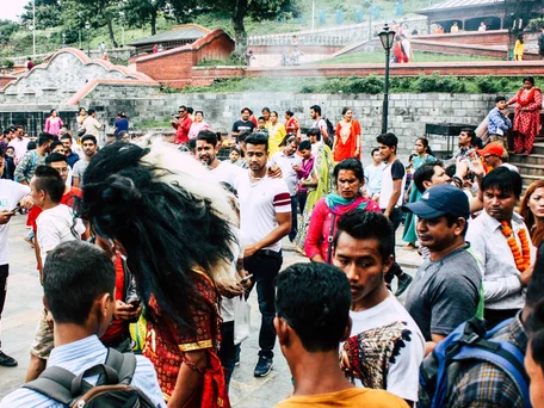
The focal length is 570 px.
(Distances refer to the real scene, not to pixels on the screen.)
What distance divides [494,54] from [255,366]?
2474 cm

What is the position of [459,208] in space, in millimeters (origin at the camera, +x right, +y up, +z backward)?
(979, -22, -3028)

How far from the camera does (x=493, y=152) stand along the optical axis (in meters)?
8.84

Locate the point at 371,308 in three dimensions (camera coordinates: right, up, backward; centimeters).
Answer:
(45, -47, -262)

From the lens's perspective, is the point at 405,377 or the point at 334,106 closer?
the point at 405,377

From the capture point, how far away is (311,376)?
1.82m

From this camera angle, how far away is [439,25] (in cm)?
3735

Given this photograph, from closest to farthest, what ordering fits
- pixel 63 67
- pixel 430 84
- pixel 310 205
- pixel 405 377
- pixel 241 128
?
pixel 405 377 → pixel 310 205 → pixel 241 128 → pixel 430 84 → pixel 63 67

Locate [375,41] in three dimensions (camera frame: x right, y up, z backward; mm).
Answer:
(5922, 9364, -33130)

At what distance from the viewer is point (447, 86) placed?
18551 millimetres

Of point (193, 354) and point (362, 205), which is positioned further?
point (362, 205)

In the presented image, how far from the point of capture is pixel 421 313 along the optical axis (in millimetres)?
2900

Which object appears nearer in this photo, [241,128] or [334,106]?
[241,128]

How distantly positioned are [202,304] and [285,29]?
45679 millimetres

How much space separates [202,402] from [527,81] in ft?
39.1

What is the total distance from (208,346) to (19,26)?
201 feet

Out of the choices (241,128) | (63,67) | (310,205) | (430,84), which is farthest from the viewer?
(63,67)

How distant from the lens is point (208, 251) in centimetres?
259

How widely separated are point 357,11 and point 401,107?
31.6 meters

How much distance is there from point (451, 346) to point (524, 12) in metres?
33.8

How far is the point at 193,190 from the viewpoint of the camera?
2.61 meters

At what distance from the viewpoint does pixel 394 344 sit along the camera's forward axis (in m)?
2.34

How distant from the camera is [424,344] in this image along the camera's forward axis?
2440 millimetres
